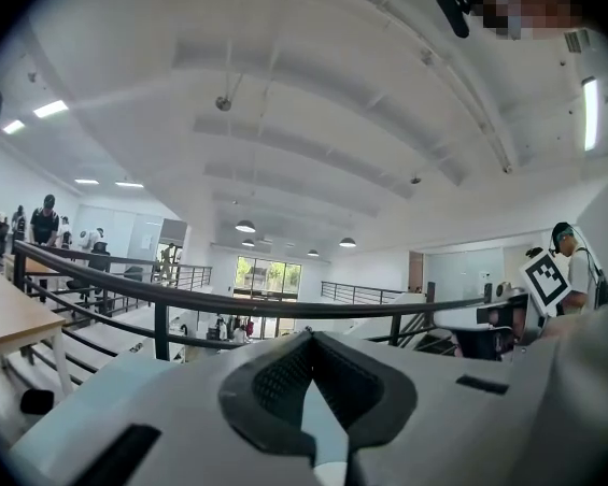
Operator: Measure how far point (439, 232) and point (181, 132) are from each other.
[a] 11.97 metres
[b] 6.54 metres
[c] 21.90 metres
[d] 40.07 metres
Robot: [b]
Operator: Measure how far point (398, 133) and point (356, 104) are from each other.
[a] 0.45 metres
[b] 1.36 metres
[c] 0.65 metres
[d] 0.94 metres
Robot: [d]
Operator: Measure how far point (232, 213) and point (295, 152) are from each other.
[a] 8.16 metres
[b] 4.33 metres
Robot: [b]
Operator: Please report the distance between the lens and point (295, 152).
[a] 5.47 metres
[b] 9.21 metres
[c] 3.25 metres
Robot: [c]
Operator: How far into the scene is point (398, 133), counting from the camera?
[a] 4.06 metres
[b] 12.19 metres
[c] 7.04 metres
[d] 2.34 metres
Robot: [d]
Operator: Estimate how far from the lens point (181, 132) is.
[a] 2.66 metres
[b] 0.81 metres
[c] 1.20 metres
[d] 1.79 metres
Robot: [a]
